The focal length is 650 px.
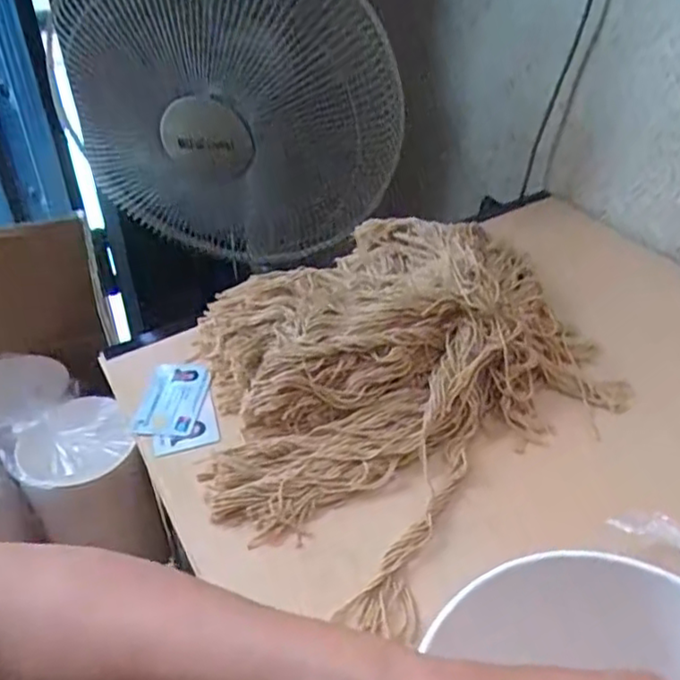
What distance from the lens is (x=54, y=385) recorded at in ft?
3.42

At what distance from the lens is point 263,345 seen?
1.909ft

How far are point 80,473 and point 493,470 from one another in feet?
2.06

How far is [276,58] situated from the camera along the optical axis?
77.5 cm

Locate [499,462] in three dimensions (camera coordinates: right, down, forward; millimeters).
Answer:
(127, 97, 519)

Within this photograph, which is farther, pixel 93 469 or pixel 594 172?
pixel 93 469

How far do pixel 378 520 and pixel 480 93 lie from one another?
683 mm

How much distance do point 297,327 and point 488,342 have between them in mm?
169

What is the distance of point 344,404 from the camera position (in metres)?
0.55

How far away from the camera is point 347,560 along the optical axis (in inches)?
18.16

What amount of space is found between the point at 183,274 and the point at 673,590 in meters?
0.96

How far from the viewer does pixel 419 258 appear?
0.68m

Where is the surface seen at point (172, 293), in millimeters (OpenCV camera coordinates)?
(-305, -84, 1189)

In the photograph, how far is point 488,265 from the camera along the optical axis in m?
0.64

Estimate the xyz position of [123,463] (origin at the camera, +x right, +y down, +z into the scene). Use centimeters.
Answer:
(-29.4, 16.7, 88.4)

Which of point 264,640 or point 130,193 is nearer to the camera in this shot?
point 264,640

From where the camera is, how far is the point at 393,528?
1.550ft

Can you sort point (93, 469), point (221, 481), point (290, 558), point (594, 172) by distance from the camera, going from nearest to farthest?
1. point (290, 558)
2. point (221, 481)
3. point (594, 172)
4. point (93, 469)

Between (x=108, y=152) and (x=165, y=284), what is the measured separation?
23.9 cm

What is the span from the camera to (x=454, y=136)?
1.00 m

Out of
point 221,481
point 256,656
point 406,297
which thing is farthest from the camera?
point 406,297

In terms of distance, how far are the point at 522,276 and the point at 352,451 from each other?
26.7cm
